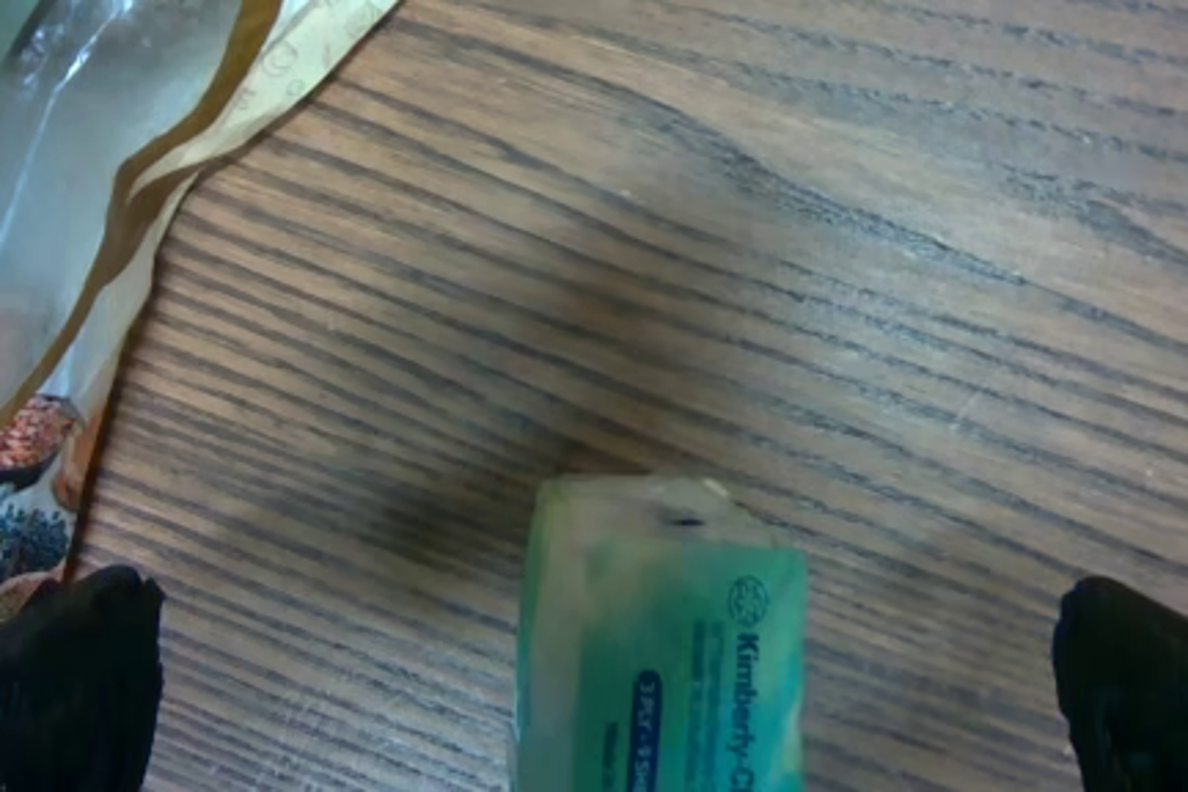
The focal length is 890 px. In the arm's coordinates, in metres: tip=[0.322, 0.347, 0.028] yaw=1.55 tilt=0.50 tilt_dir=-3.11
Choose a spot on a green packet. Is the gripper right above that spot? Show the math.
Green packet: pixel (658, 644)
Going straight down, the gripper lands at: (628, 619)
Offset right in the image ≈ 0.003 m
Offset up in the image ≈ 0.003 m
Image right, in the arm's axes = (cos(yaw), sin(yaw)) = (cos(1.55), sin(1.55)) = (0.021, 1.000)
Image up, in the arm's axes = (-sin(yaw), cos(yaw)) = (-1.000, 0.021)
Move = offset right × image right + offset up × image up = 0.003 × (0.021, 1.000) + 0.003 × (-1.000, 0.021) = (-0.003, 0.003) m
Target = tip + move = (0.322, 0.347) + (-0.003, 0.003) = (0.319, 0.350) m
Distance to move = √((-0.003)² + 0.003²) = 0.004 m
Lined up (within 0.02 m)? 0.004 < 0.02, so yes
